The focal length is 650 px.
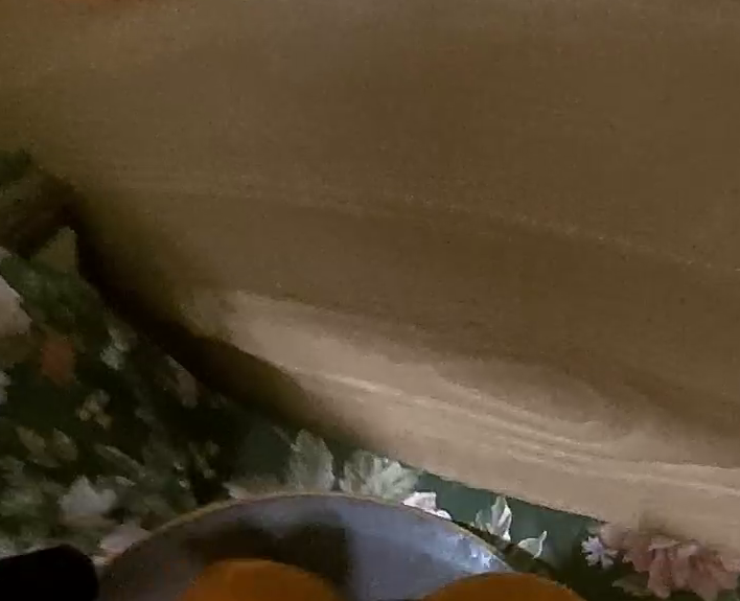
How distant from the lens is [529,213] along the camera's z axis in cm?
21.4

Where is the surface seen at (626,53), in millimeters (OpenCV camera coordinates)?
(71, -78, 172)

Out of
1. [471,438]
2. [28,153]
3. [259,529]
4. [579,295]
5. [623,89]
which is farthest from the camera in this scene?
[28,153]

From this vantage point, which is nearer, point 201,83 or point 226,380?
point 201,83

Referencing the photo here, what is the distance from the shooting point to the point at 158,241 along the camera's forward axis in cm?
31.3

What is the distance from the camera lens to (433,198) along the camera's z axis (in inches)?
9.03

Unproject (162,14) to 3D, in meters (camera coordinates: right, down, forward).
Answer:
(-0.091, -0.124, 0.244)

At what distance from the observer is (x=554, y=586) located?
16.5 centimetres

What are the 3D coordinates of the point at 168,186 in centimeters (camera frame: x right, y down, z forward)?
(-9.5, -5.6, 29.0)

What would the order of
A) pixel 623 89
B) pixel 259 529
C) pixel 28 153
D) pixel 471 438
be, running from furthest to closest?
pixel 28 153
pixel 471 438
pixel 259 529
pixel 623 89

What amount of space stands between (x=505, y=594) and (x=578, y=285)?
4.29 inches

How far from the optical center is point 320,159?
245mm

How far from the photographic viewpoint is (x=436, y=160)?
8.72 inches

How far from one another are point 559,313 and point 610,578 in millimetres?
107

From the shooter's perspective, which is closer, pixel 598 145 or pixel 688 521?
pixel 598 145

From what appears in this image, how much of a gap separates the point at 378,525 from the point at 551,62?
175mm

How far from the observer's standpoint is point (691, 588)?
21.0cm

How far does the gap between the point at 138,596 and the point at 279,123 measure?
7.35 inches

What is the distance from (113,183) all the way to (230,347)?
0.106m

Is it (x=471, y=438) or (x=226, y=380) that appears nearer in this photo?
(x=471, y=438)

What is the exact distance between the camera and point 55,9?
10.60 inches

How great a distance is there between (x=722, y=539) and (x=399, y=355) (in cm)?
15.9

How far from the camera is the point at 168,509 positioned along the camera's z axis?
28.2 centimetres
